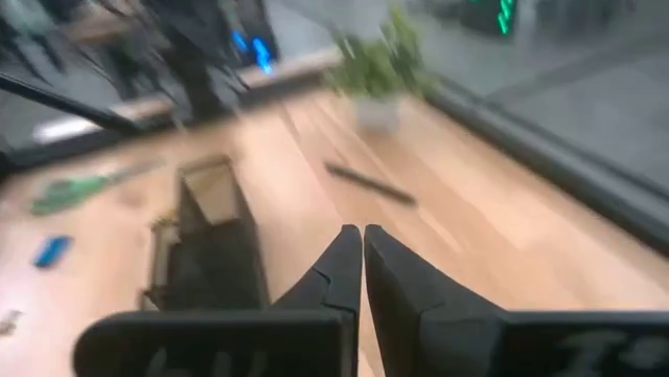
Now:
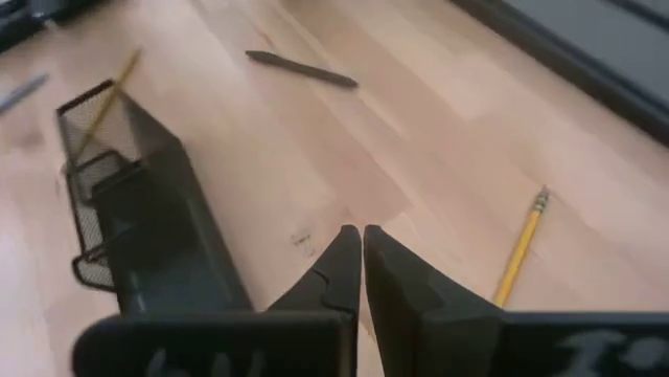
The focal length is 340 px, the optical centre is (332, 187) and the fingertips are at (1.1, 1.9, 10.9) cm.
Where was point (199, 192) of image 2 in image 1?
[259, 262]
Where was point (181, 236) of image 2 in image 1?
[233, 291]
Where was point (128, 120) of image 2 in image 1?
[228, 192]
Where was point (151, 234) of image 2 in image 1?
[211, 286]
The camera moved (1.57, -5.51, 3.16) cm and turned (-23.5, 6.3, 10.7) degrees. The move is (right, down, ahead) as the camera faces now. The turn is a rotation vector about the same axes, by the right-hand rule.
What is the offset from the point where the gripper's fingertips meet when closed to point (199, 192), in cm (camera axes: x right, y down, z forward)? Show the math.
Match in image 1: (259, 262)
Lens distortion: small
Without the rotation = (259, 262) rotated by (23.5, -6.3, -10.7) degrees = (222, 138)
Shift in y = 138 - 192 = -54 px
Pixels from centre = 138 - 187 = -49 px
Depth = (focal length × move down - pixels from centre × move ahead) / shift = (340 × (-5.51) - (-49) × 3.16) / (-54) = (-1873.4 - (-154.84)) / (-54) = -1718.56 / (-54) = 31.8 cm
Right of the camera = (x - centre x) × depth / focal length = (199 - 332) × 31.8 / 340 = -12.4 cm
Down from the camera = (y - centre y) × depth / focal length = (192 - 187) × 31.8 / 340 = 0.5 cm
From the fingertips = (right, down, depth) - fingertips = (-12.4, 0.5, 31.8) - (1.1, 1.9, 10.9) = (-13.5, -1.4, 20.9) cm
Between the fingers? no
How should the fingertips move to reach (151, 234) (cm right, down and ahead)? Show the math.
Match in image 1: (211, 286)
Lens distortion: small
Without the rotation = (211, 286) rotated by (23.5, -6.3, -10.7) degrees = (181, 170)
Shift in y = 170 - 234 = -64 px
Pixels from centre = 170 - 187 = -17 px
Depth = (focal length × move down - pixels from centre × move ahead) / shift = (340 × (-5.51) - (-17) × 3.16) / (-64) = (-1873.4 - (-53.72)) / (-64) = -1819.68 / (-64) = 28.4 cm
Right of the camera ≈ -15.3 cm
Down from the camera ≈ 3.9 cm
From the fingertips = (right, down, depth) - fingertips = (-15.3, 3.9, 28.4) - (1.1, 1.9, 10.9) = (-16.4, 2.0, 17.5) cm
Between the fingers? no
